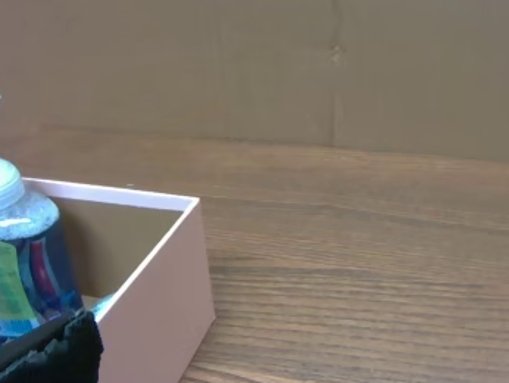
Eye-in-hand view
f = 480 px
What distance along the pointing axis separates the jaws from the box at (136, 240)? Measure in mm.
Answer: 213 mm
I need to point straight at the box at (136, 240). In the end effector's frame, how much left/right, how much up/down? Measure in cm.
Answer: left: 13.2 cm, down: 11.9 cm
